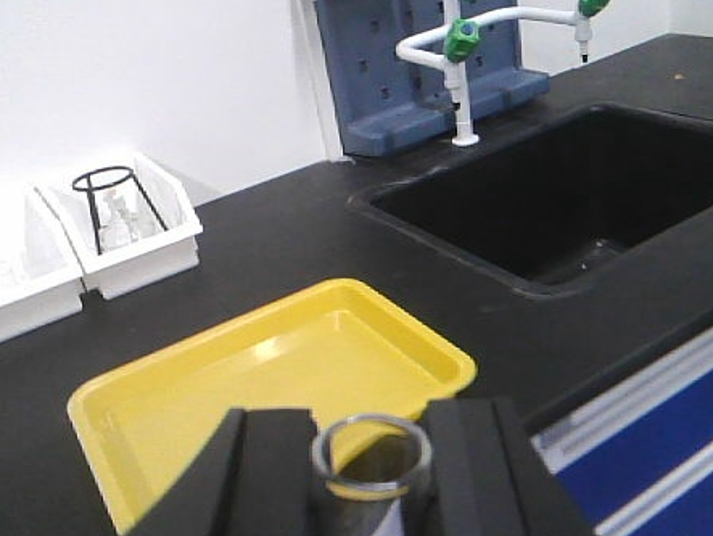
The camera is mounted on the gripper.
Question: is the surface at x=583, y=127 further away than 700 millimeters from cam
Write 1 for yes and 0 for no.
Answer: 1

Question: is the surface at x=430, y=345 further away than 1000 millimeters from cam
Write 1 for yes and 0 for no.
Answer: 0

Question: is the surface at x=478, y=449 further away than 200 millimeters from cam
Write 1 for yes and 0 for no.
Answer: 0

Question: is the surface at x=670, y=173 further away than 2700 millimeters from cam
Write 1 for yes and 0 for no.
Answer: 0

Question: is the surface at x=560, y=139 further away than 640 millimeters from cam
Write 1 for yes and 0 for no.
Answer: 1

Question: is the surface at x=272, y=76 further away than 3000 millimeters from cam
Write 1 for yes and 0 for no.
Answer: 0

